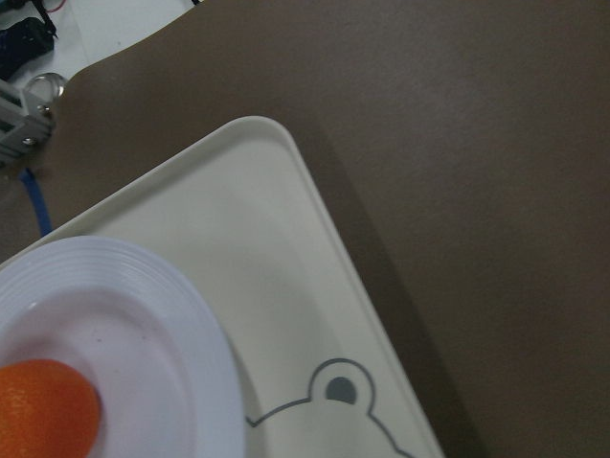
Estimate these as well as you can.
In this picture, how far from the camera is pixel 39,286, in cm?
roughly 27.0cm

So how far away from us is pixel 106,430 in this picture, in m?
roughly 0.255m

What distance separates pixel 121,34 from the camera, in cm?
roughly 34.3cm

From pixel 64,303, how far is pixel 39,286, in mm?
roughly 20mm

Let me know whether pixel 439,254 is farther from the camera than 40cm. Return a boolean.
false

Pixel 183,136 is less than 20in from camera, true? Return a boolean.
true

